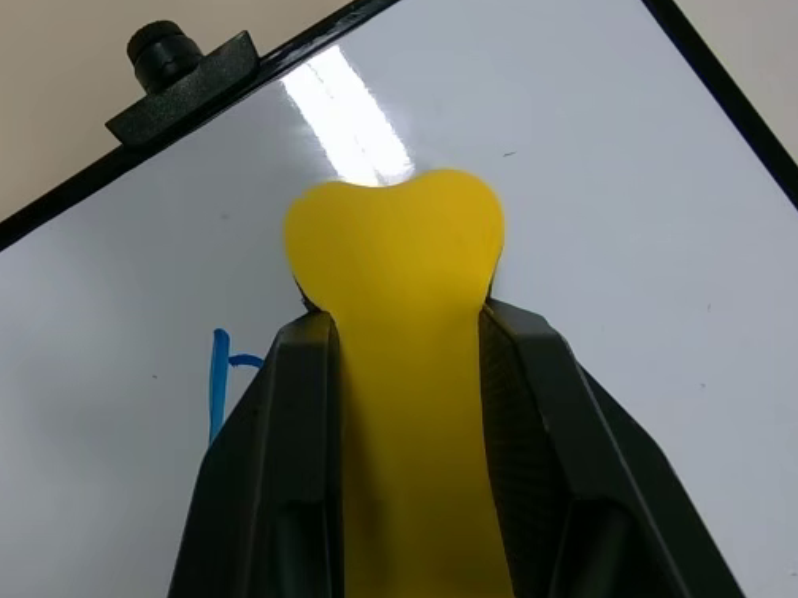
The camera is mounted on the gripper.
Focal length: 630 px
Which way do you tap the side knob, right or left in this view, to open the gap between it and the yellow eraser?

left

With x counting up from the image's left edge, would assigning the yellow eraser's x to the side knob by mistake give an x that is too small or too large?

too large

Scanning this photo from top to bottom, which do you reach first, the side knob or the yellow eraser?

the side knob

